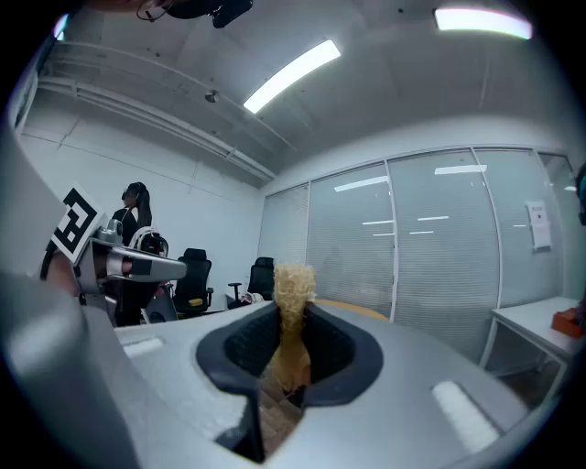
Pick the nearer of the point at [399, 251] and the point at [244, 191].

the point at [399, 251]

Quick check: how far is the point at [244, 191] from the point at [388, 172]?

8.4 ft

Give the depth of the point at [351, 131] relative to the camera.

5.8 ft

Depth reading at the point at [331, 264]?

5.4 ft

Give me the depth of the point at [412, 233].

3.7 ft

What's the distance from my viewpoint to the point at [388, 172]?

4.5 ft

